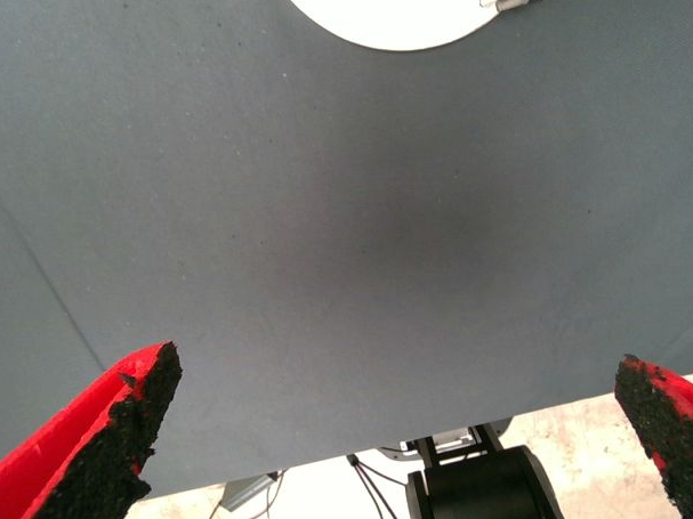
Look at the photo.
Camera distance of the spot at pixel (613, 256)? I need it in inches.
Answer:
About 10.4 inches
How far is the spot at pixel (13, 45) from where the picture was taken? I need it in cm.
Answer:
About 20.5 centimeters
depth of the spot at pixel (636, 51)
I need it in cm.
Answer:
About 21.8 centimeters
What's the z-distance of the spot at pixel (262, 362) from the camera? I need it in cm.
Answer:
About 28.5 centimeters
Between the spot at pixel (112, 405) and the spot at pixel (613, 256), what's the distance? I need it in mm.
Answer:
About 279 millimeters
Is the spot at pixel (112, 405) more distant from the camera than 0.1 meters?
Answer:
No
